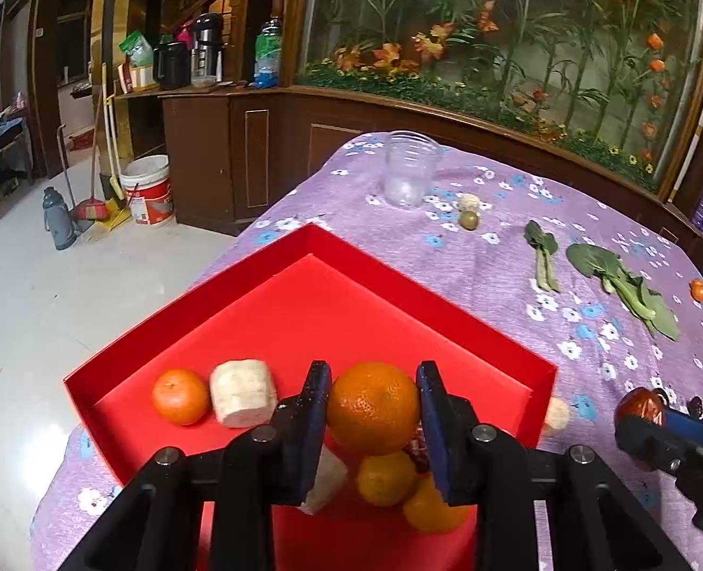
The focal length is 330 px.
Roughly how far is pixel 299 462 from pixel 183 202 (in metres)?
1.782

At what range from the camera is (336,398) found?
0.108 meters

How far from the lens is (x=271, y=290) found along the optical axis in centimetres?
26.1

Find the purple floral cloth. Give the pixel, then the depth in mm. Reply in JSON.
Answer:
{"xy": [482, 288], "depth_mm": 312}

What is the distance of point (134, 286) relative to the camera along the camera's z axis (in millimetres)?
1258

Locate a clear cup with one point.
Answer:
[410,169]

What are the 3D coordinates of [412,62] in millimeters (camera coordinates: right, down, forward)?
(227, -890, 1077)

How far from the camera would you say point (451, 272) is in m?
0.322

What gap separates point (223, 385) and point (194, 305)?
0.240 feet

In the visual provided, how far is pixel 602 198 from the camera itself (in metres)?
1.099

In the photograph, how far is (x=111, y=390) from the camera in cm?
16.6

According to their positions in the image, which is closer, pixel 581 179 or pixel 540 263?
pixel 540 263

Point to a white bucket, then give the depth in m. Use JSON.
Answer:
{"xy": [147, 190], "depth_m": 1.455}

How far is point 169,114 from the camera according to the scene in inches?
48.65

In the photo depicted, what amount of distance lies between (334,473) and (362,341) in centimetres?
11.1

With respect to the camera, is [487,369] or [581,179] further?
[581,179]

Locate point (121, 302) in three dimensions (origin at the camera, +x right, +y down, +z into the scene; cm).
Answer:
(-101.3, 7.3, 118.4)

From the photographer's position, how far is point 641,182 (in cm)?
100.8

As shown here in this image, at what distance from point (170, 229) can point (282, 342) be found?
1.690 m

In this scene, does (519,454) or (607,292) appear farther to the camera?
(607,292)
